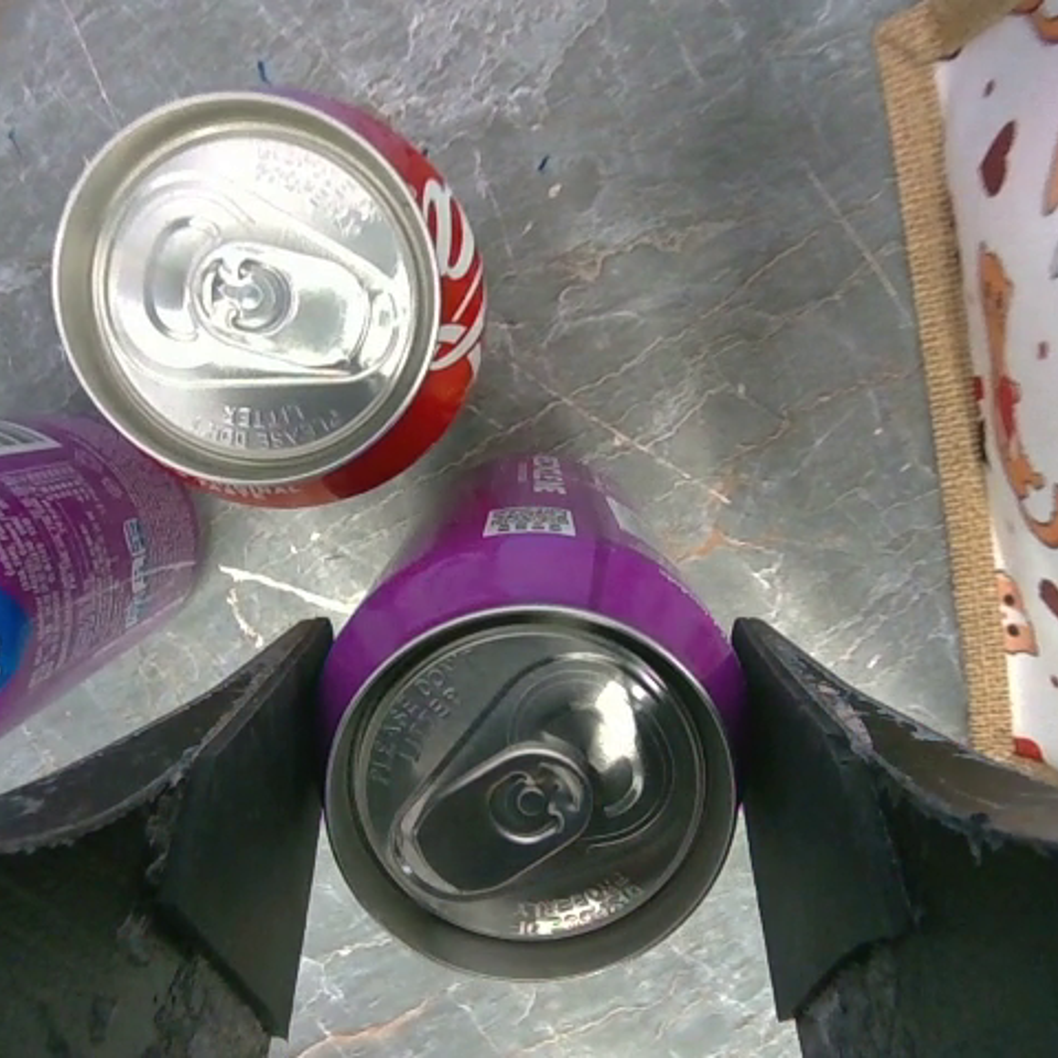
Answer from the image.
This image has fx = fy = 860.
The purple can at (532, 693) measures 6.1 cm across.
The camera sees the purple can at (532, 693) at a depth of 11.0 cm.
